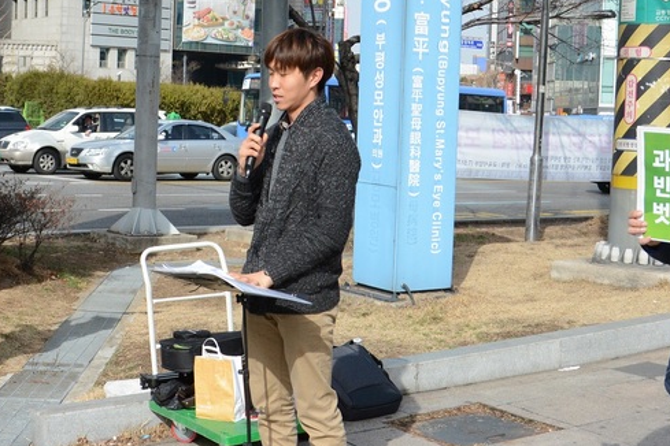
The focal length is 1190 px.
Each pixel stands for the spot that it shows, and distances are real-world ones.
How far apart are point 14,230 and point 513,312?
4756 mm

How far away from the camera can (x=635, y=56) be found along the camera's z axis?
1165 centimetres

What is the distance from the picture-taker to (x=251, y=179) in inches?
185

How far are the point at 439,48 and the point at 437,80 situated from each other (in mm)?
261

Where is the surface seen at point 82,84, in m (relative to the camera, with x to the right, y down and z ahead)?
(-13.21, -7.28, 61.66)

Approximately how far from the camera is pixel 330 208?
4.51 m

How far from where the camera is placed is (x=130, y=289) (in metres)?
11.0

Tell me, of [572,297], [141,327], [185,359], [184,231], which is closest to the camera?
[185,359]

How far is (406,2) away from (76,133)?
69.0ft

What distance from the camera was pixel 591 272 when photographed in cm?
1158

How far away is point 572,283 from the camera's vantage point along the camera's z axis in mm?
11542

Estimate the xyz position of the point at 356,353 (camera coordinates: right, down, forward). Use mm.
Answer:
(118, 726, 6683)

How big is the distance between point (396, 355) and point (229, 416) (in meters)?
2.43

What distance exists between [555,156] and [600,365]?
1228 cm

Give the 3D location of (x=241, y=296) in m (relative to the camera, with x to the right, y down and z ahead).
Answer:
(-0.36, 0.28, 4.58)

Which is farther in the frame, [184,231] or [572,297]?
[184,231]

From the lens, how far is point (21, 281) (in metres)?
10.9

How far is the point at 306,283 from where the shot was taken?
4.49 metres

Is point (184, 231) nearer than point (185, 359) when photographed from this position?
No

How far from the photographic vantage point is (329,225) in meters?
4.51

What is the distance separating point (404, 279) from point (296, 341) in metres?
5.51

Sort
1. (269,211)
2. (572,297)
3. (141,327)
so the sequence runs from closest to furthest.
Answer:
(269,211), (141,327), (572,297)

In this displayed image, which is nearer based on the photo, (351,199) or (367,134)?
(351,199)
